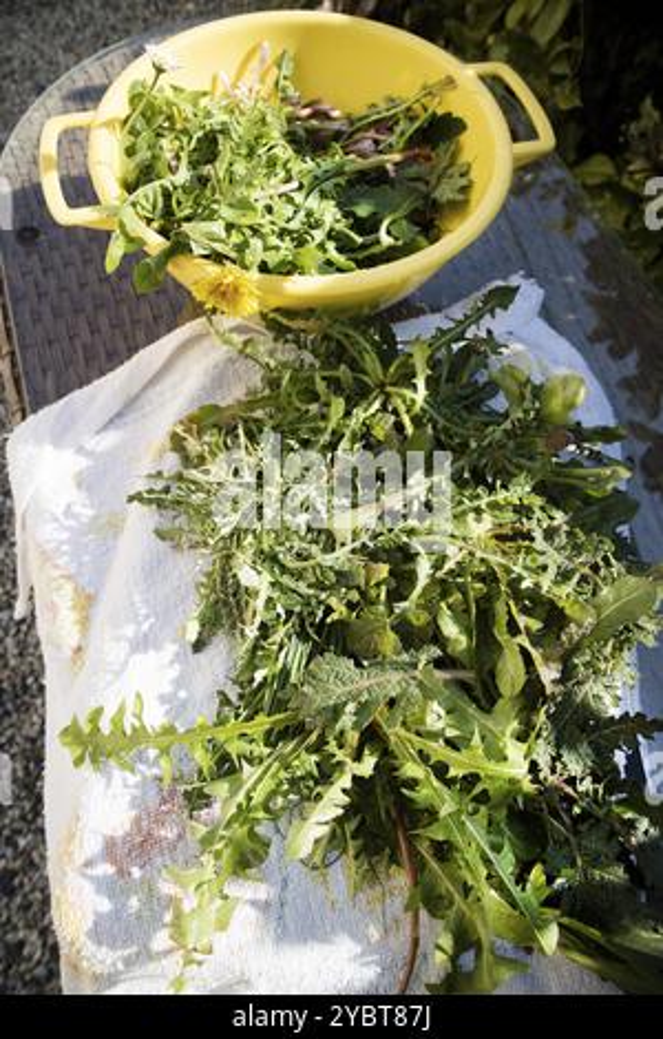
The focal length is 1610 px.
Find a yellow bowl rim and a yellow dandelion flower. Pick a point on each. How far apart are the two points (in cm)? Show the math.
Yellow bowl rim: pixel (319, 279), depth ~ 102.6 cm
Yellow dandelion flower: pixel (226, 290), depth ~ 100.6 cm
Offset in the image plane ~ 5.9 cm
Depth offset = 102.6 - 100.6 = 2.0 cm
Straight-line distance = sqrt(offset in the image plane**2 + depth offset**2) = sqrt(5.9**2 + 2.0**2) = 6.2 cm
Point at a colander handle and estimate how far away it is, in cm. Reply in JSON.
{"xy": [54, 175], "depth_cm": 108.7}
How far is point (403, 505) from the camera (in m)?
0.985
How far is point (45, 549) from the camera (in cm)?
109.1
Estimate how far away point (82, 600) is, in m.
1.077
